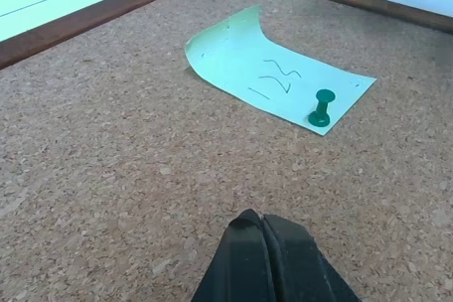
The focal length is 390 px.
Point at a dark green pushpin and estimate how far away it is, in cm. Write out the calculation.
Pixel: (320, 110)
Edges: (316, 126), (329, 90)
Size in pixels = √((329 − 316)² + (126 − 90)²) = 38 px
Physical size ≈ 1.5 cm
Depth = focal length × physical size / size in pixels = 390 × 1.5 / 38 = 15.4 cm
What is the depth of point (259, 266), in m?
0.077
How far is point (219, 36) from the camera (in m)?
0.189
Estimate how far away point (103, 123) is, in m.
0.144
